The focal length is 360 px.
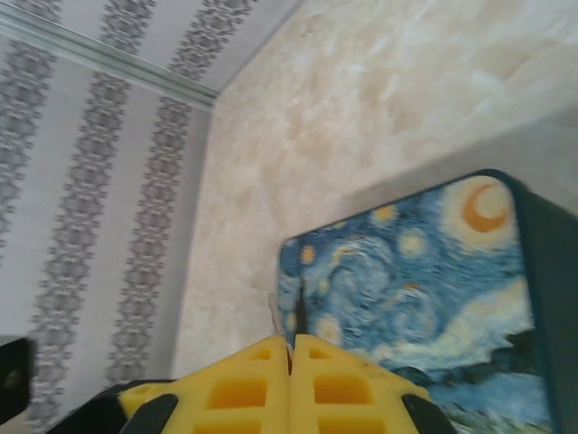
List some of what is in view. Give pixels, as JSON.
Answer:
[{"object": "key", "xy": [273, 315]}]

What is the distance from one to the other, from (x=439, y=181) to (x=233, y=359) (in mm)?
221

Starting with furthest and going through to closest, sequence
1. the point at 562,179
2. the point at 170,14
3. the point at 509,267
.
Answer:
the point at 170,14
the point at 562,179
the point at 509,267

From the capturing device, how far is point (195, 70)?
0.75 metres

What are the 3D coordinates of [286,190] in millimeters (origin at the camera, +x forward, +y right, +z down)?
(437, -3, -37)

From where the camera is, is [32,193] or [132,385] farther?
[32,193]

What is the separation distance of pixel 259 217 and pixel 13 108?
0.52m

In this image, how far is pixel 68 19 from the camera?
2.112 feet

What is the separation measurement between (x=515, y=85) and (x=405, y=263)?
0.472 feet

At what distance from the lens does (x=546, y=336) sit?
12.0 cm

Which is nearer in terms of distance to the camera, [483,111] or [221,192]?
[483,111]

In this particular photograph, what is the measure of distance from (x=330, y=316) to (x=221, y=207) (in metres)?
0.43

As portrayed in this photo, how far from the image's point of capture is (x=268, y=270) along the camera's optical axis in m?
0.43

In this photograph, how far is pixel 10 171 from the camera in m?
0.62

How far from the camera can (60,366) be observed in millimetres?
618

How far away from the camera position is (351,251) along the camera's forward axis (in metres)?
0.21

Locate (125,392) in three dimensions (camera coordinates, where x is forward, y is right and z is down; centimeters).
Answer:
(23.7, -11.0, 11.6)

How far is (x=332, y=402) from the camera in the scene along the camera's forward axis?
7.4 cm
